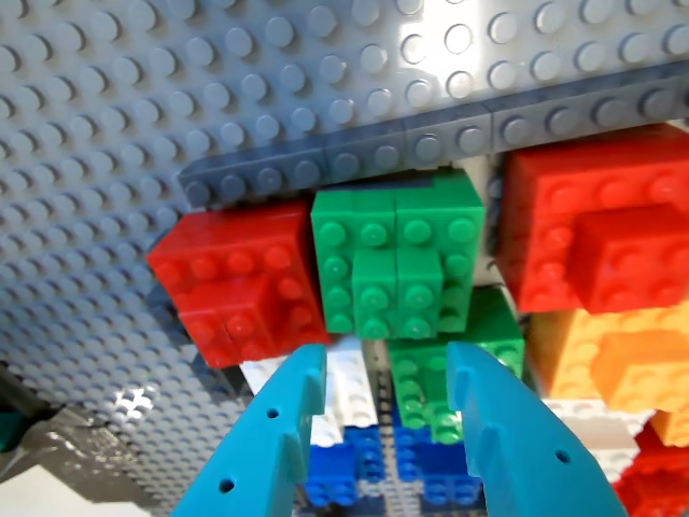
Is pixel (69, 406) or is pixel (446, 63) the farther one from the camera?
pixel (69, 406)
What's the difference between how far pixel (220, 392) is and how far pixel (396, 203) is from the camera?
2.9 centimeters
How far is the green Lego brick at (431, 372) located from pixel (220, 392)?
5.4 centimeters
Is pixel (637, 213) farther from the camera than the green Lego brick at (431, 372), or is it the other way around?
the green Lego brick at (431, 372)
I'd like the distance from the camera to pixel (501, 163).
7.8 centimeters
